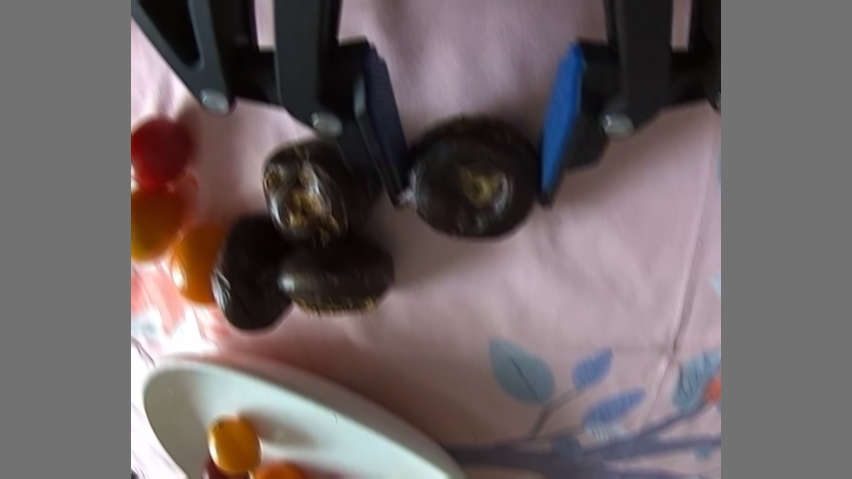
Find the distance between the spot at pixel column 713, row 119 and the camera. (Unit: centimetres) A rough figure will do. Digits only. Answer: 10
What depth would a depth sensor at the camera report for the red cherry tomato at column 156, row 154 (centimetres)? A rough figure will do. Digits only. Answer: 13
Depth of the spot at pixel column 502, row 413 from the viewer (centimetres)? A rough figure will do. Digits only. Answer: 18
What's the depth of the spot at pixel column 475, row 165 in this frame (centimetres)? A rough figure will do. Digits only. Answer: 11
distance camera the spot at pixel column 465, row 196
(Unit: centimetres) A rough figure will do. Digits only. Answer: 11
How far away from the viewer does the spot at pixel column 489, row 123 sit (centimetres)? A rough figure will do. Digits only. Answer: 11
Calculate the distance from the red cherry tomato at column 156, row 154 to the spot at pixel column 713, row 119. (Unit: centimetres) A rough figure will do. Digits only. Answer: 21
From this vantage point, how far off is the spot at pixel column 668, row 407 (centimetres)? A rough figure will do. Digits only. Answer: 16
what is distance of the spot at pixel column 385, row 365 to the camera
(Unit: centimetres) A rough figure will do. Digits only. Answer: 18
